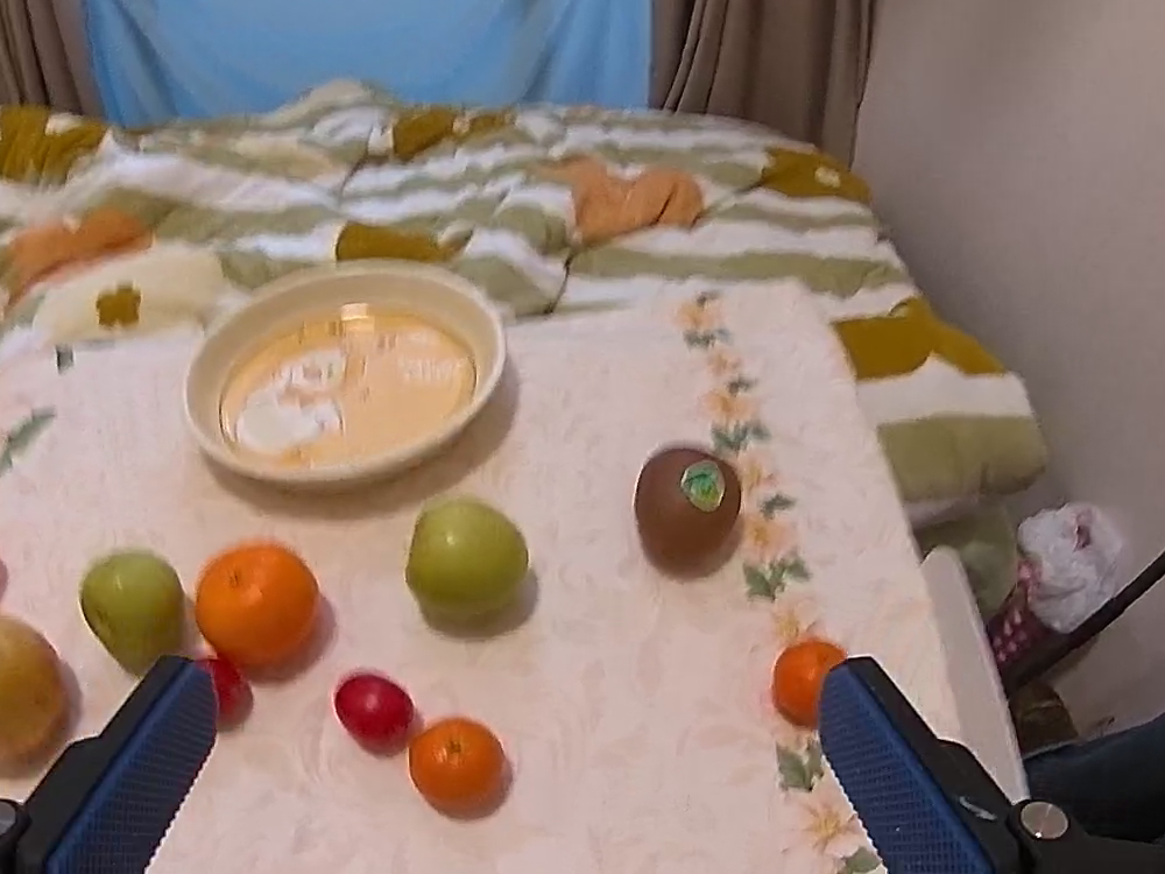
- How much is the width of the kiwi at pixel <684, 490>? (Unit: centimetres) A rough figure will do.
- 5 centimetres
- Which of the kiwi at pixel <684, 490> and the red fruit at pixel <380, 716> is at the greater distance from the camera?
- The kiwi
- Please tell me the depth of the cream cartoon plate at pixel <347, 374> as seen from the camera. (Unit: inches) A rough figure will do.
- 18 inches
